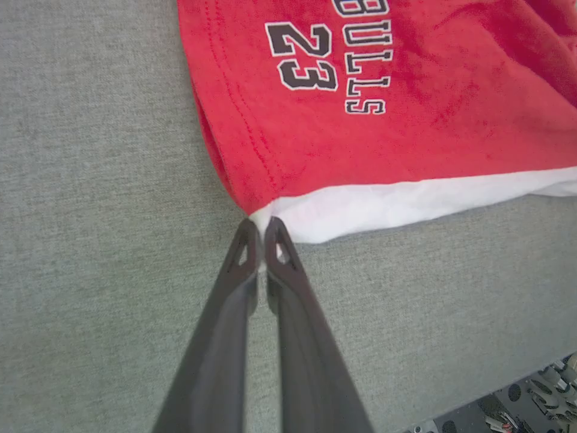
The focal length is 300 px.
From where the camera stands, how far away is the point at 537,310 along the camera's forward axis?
0.20 meters

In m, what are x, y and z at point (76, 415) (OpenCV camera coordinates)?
(-0.093, 0.088, 0.118)

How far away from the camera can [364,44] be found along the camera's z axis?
144 millimetres

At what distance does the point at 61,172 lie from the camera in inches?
4.45

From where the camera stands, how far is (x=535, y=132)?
170 mm

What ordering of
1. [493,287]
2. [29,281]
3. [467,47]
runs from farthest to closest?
[493,287]
[467,47]
[29,281]

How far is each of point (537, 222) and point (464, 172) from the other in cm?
8.4

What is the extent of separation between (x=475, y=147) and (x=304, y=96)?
0.10 metres

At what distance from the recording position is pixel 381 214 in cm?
14.2

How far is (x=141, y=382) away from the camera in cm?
12.6

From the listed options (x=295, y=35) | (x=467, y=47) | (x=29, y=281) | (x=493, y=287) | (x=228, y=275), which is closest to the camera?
(x=228, y=275)

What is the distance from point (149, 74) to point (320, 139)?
0.08 metres

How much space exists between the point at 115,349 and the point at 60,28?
146 millimetres

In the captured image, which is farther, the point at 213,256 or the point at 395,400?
the point at 395,400

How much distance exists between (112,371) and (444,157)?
0.19m

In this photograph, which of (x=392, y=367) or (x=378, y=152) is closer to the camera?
(x=378, y=152)

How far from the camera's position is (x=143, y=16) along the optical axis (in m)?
0.12

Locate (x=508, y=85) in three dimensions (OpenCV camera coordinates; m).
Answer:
(0.115, -0.069, 0.161)

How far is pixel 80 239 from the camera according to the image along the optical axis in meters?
0.12

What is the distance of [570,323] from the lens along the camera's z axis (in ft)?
0.71

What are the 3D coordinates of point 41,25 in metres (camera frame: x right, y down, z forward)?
(-0.110, -0.086, 0.111)

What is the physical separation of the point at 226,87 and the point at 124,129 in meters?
0.05

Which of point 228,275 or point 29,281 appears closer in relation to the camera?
point 228,275
